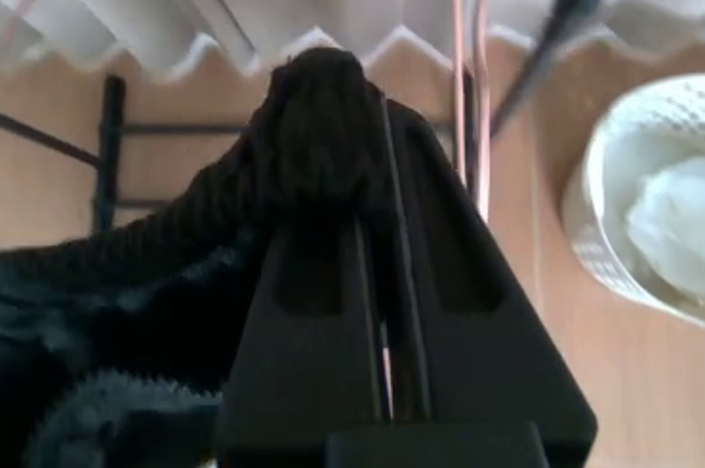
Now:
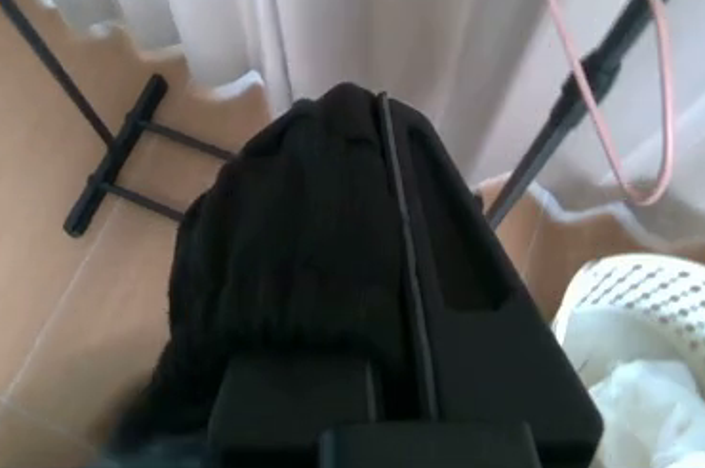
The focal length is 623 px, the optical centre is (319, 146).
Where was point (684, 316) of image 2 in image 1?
[696, 118]
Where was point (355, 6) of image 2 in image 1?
out of view
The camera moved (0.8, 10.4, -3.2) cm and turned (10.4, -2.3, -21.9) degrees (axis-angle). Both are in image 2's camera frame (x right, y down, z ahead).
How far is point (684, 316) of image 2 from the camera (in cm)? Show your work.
Match in image 1: (696, 118)
Lens distortion: small
Corrected for the turn = (696, 118) rotated by (-10.4, 2.3, 21.9) degrees = (703, 386)
Shift in y = 386 − 316 = 70 px
Pixels from centre = 386 − 146 = 240 px
Depth = (focal length × move down − pixels from centre × move ahead) / shift = (623 × 10.4 − 240 × (-3.2)) / 70 = (6479.2 − (-768)) / 70 = 7247.2 / 70 = 103.5 cm
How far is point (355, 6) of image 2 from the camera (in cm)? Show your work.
Match in image 1: out of view, so can't triangulate
Depth ≈ 102.4 cm
